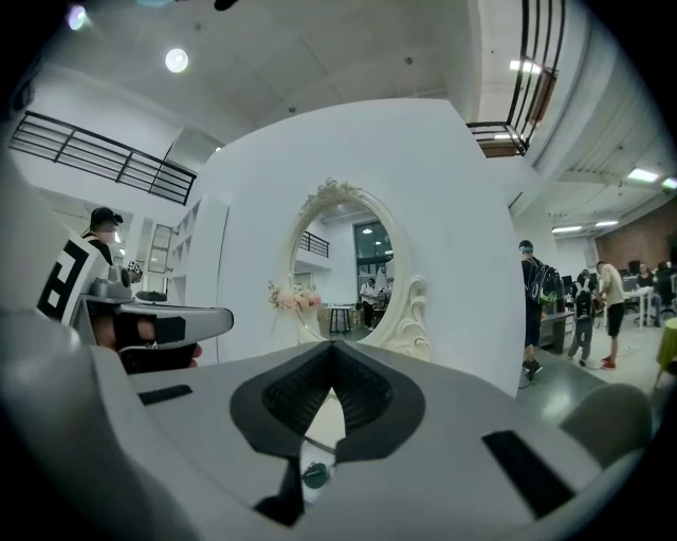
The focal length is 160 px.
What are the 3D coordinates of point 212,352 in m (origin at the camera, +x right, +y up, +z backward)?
(-0.992, -0.688, -0.988)

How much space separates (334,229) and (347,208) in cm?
11.8

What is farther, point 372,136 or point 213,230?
point 213,230

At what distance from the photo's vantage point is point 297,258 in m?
0.741

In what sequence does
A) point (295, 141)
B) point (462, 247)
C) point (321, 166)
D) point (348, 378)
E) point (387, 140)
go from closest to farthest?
point (348, 378)
point (462, 247)
point (387, 140)
point (321, 166)
point (295, 141)

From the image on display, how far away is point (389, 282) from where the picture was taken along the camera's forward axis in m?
0.543

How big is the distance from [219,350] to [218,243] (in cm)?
86.3

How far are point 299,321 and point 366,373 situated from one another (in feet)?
1.991

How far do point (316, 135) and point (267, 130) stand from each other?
0.881 metres

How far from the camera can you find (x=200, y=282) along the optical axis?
99.7 centimetres

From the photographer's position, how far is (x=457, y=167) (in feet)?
1.459

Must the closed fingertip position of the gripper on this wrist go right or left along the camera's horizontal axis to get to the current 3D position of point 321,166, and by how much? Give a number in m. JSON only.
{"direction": "left", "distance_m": 0.073}

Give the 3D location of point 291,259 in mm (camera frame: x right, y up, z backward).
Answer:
(-207, 32, -716)

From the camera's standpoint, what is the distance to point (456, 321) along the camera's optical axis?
1.300ft

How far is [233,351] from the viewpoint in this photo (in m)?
0.909

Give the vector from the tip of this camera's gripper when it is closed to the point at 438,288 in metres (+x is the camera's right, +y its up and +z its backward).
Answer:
(0.317, -0.016, -0.328)

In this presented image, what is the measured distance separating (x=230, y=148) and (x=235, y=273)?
2.044 meters

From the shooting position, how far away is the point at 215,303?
1.073 metres

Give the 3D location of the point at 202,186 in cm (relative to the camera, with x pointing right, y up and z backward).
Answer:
(-224.0, 133.9, -203.1)

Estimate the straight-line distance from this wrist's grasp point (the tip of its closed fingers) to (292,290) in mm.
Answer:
556

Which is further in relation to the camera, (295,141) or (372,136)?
(295,141)

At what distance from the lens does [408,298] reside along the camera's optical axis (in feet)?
1.463

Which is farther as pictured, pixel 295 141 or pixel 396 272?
pixel 295 141

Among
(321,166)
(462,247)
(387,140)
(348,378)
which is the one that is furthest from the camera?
(321,166)

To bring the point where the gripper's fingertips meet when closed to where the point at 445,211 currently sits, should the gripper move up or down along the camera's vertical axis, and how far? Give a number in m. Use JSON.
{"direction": "up", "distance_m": 0.233}

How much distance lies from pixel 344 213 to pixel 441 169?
16.60 inches

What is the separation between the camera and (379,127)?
61.2 cm
